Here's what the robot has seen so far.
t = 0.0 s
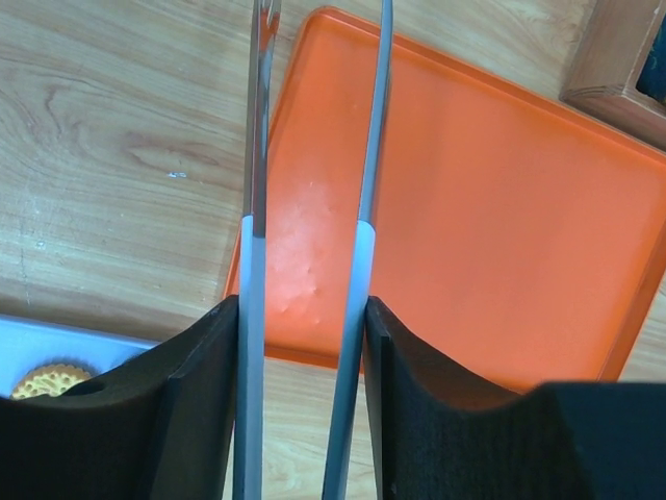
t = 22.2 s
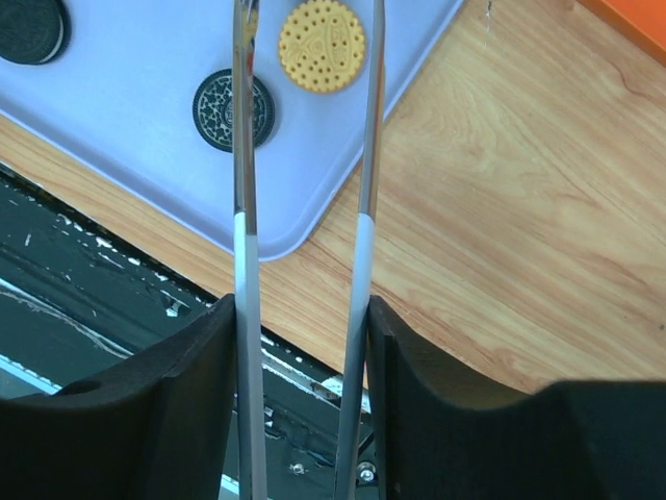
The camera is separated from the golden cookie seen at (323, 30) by 0.239 metres.
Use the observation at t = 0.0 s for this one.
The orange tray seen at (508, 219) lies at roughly 0.313 metres from the camera.
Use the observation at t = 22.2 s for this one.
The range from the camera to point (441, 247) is 0.287 metres.
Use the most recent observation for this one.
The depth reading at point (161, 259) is 0.291 metres.
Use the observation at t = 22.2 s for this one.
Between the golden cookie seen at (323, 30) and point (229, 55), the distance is 0.055 metres.
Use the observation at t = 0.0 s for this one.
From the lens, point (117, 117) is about 0.230 metres away.
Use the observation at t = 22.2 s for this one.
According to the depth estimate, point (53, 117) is 0.263 metres from the camera.
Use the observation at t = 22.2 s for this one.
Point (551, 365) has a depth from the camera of 0.310 metres.
